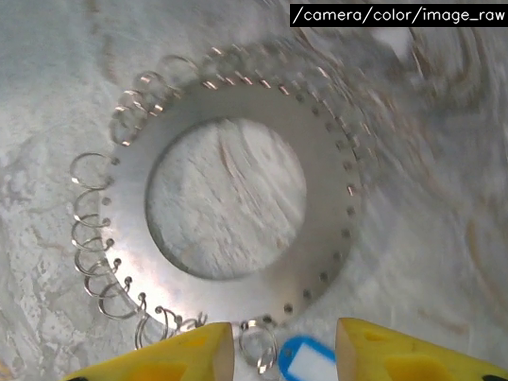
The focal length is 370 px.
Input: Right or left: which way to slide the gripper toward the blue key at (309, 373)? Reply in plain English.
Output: Right, judging by the image.
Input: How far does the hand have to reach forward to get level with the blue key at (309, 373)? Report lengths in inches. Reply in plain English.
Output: 2.0 in in the pointing direction.
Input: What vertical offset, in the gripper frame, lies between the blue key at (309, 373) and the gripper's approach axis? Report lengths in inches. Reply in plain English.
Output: Go 3.0 in down.
